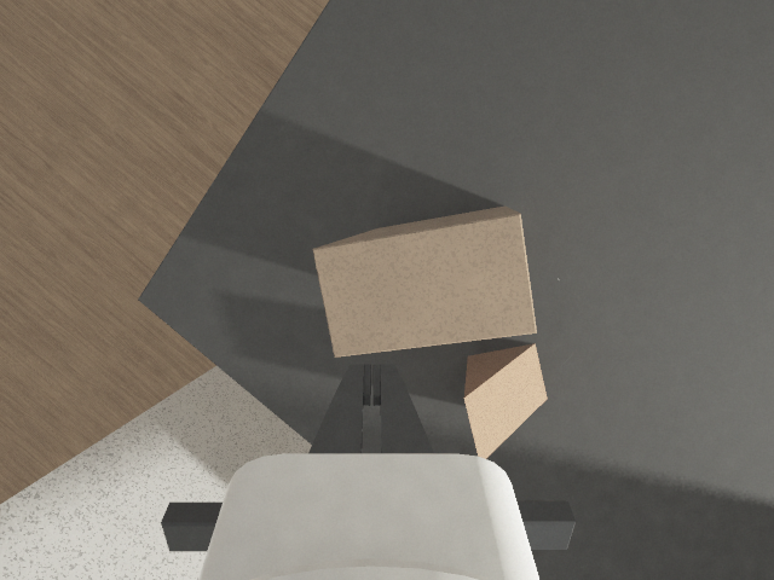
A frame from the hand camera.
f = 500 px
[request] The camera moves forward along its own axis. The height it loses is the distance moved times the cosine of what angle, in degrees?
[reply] Roughly 15°
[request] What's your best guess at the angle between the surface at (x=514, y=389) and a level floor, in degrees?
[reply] Roughly 58°
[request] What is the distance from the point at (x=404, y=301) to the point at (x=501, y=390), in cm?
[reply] Roughly 15.9 centimetres
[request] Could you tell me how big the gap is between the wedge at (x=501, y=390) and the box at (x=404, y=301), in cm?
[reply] Roughly 5.8 centimetres
